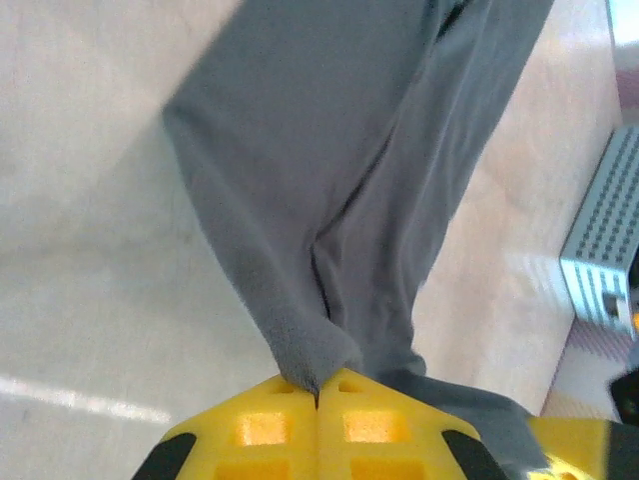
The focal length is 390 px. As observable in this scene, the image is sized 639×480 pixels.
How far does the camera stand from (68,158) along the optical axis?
0.154 meters

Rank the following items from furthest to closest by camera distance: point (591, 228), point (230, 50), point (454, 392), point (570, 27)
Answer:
point (591, 228) → point (570, 27) → point (454, 392) → point (230, 50)

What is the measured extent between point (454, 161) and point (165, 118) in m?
0.241

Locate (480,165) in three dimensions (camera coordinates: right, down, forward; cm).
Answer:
(15.8, -7.2, 36.9)

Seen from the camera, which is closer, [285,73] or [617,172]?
[285,73]

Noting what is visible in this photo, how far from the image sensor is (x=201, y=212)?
180 millimetres

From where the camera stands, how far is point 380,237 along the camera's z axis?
0.281 m

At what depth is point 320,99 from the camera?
0.749 feet

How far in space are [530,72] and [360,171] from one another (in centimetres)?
27.8

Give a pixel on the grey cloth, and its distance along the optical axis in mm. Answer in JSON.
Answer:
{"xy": [329, 200], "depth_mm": 246}

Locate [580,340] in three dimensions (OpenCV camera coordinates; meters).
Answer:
(0.491, 0.182, 0.714)

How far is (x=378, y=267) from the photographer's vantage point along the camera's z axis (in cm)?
28.4

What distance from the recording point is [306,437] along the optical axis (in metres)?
0.062

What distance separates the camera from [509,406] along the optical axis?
0.725ft

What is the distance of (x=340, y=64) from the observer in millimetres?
233

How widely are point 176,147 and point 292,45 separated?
86 mm

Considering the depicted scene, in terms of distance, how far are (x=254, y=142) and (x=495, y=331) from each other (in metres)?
0.385

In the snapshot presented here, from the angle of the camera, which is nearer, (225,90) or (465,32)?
(225,90)
